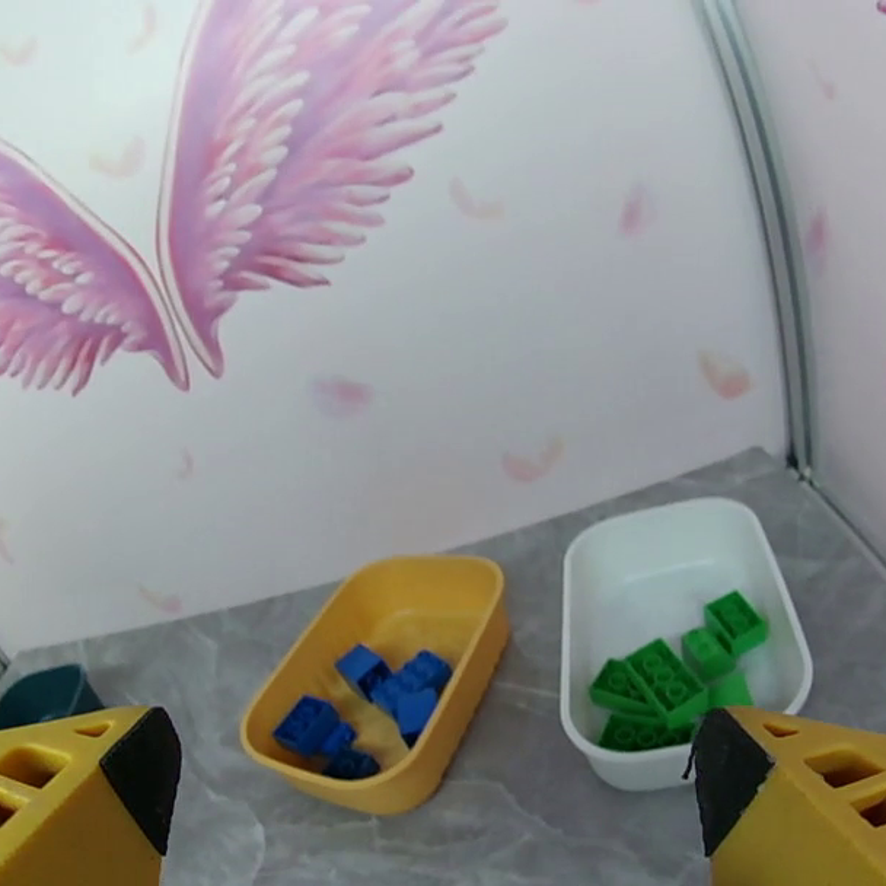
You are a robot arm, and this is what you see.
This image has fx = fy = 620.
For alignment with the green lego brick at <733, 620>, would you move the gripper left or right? right
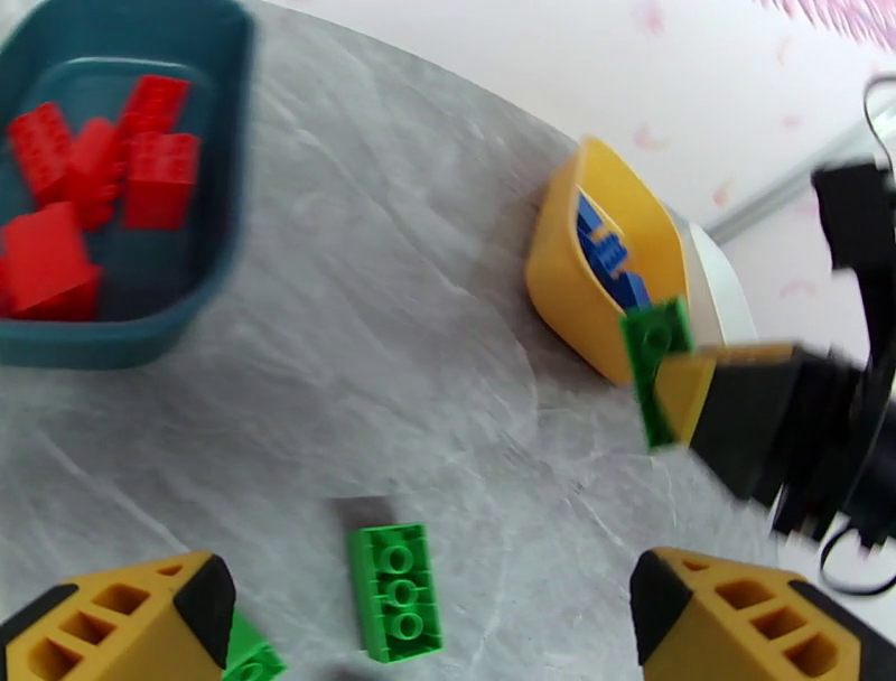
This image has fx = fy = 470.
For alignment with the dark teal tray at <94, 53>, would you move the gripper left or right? left
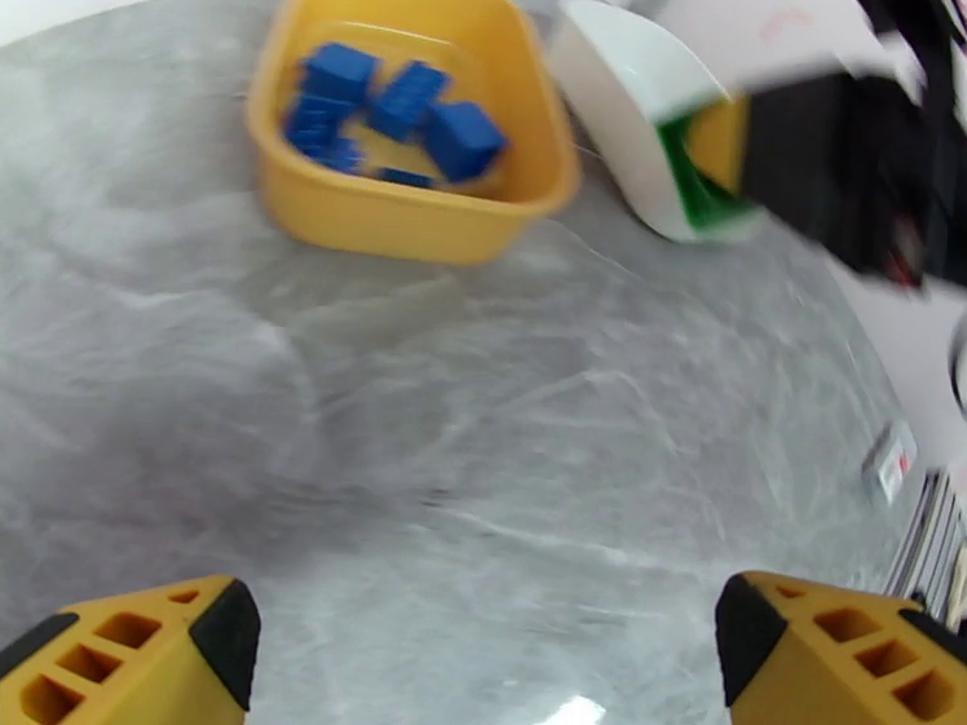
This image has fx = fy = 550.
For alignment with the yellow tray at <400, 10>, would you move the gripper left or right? left
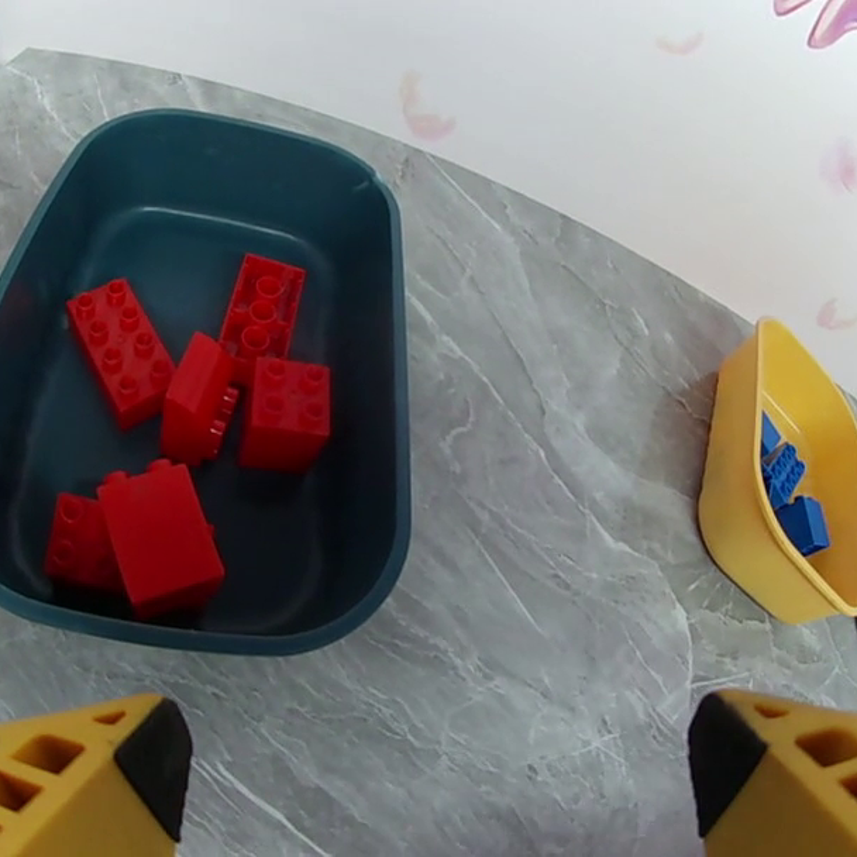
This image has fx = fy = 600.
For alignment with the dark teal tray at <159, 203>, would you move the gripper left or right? left
